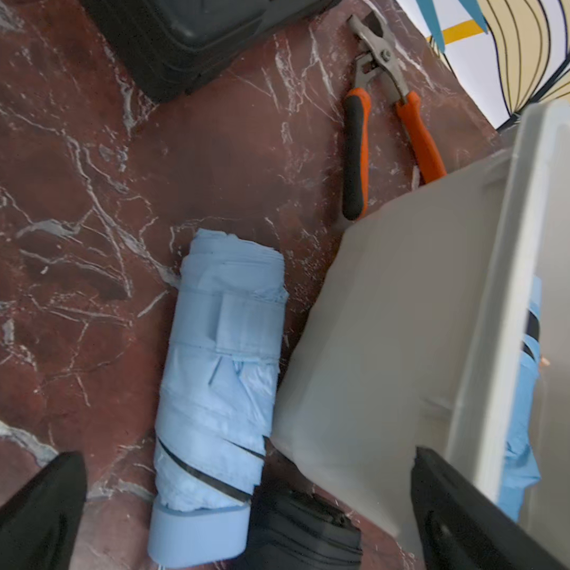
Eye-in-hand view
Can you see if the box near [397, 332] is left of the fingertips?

No

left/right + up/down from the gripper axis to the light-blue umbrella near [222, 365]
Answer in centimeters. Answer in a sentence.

The alignment correction needed for the light-blue umbrella near [222, 365] in the tool frame is 1.1 cm left and 3.8 cm down.

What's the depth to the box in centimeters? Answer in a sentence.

From the viewpoint of this photo, the box is 16.7 cm away.

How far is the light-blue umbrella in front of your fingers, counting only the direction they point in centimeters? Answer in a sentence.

The along-axis distance from the fingertips to the light-blue umbrella works out to 7.8 cm.

